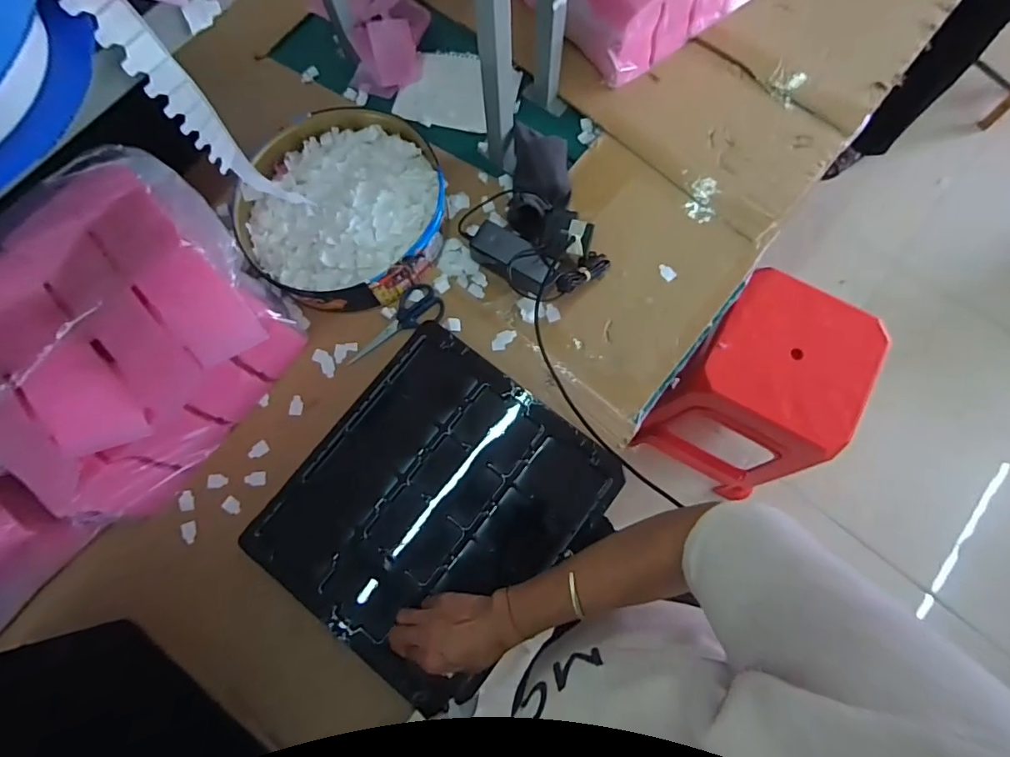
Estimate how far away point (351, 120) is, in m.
0.722
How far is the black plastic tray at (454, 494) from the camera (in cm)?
64.8
